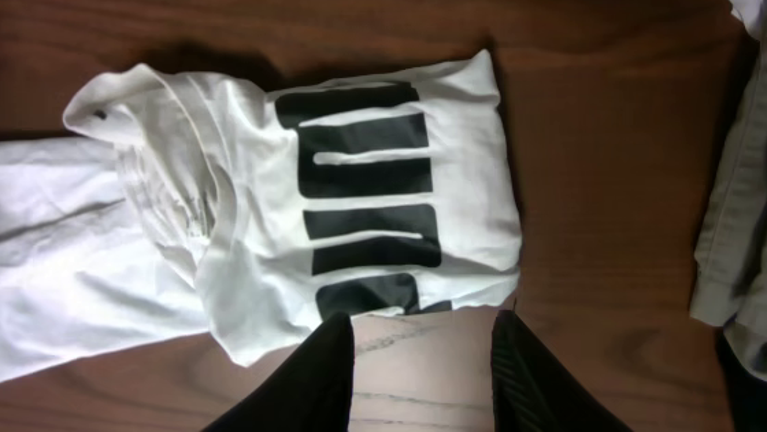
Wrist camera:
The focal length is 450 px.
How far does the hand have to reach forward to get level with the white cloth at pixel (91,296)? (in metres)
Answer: 0.180
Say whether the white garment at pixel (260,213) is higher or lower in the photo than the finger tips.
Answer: Higher
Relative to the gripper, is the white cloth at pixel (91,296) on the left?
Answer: Yep
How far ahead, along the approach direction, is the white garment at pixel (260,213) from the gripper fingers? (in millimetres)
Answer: 178
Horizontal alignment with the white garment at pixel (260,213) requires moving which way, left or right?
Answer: left
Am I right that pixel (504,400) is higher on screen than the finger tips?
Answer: Nope
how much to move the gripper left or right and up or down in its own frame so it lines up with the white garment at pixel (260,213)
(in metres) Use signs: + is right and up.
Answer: -0.105, -0.065
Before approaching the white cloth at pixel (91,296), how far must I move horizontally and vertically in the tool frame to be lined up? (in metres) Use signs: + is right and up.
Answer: -0.240, -0.134
